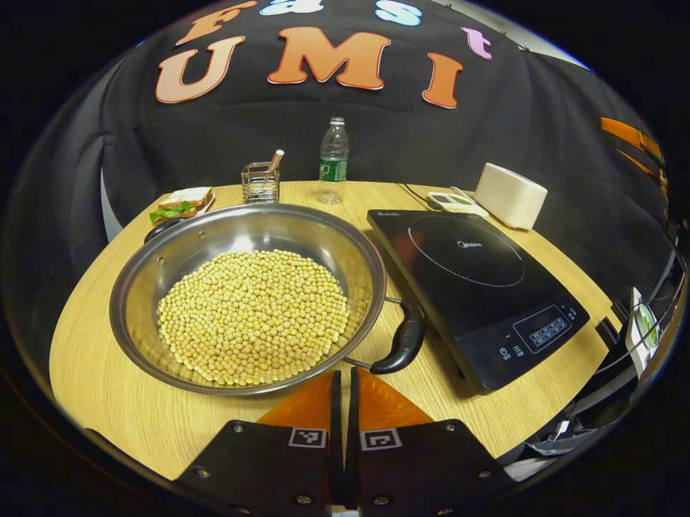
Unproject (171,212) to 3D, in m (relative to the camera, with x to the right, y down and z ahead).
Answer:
(-0.362, -0.112, 0.370)

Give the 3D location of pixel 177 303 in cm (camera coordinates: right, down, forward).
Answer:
(-18.9, 5.7, 20.5)

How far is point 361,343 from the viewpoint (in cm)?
22.3

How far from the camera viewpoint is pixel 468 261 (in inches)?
11.07

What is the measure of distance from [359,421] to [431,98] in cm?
90.6

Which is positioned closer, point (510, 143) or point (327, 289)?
point (327, 289)

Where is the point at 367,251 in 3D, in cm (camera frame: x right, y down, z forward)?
(2.4, -0.8, 24.0)

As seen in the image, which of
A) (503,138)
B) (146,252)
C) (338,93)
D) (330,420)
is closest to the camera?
(330,420)

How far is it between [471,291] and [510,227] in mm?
459

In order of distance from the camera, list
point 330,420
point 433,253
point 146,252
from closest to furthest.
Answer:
point 330,420 < point 146,252 < point 433,253

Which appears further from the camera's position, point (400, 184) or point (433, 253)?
point (400, 184)

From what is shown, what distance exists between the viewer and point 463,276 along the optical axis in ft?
0.835

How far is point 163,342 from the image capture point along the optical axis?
158 mm

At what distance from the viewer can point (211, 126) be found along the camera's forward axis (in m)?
0.523

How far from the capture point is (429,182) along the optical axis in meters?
0.788

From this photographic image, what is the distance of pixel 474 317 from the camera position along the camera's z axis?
201 millimetres

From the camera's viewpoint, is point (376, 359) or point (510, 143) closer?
point (376, 359)

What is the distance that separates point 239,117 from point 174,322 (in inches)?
26.82

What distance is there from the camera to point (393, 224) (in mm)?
347

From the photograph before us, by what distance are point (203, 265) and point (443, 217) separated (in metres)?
0.398

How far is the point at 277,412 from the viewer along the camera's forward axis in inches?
3.37

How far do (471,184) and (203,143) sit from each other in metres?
1.026

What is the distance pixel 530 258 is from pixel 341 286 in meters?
0.337
